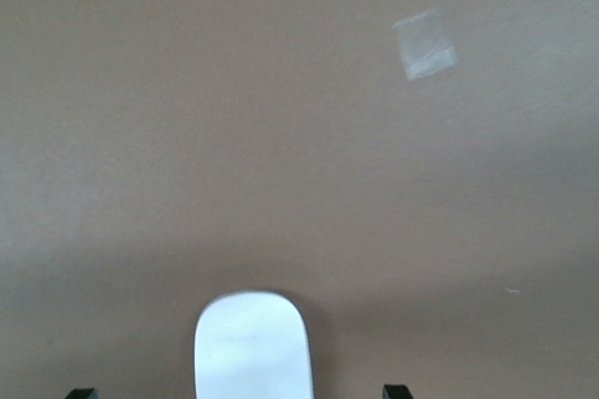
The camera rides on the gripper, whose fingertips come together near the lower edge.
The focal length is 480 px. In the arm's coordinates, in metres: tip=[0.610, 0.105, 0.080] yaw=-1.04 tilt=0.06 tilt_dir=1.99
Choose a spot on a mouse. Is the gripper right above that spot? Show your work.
Mouse: pixel (254, 395)
Going straight down, the gripper lands at: (264, 320)
Gap right in the image ~ -0.006 m
Gap up in the image ~ -0.040 m
Image right, in the arm's axes = (cos(yaw), sin(yaw)) = (cos(-1.04), sin(-1.04)) = (0.506, -0.862)
Image up, in the arm's axes = (-sin(yaw), cos(yaw)) = (0.862, 0.506)
Move = gap right * image right + gap up * image up = -0.006 * (0.506, -0.862) + (-0.040) * (0.862, 0.506) = (-0.038, -0.015) m
New position = tip + move = (0.610, 0.105) + (-0.038, -0.015) = (0.572, 0.090) m
Length of the move = sqrt((-0.038)**2 + (-0.015)**2) = 0.041 m
Lined up (within 0.02 m)? 0.041 >= 0.02, so no
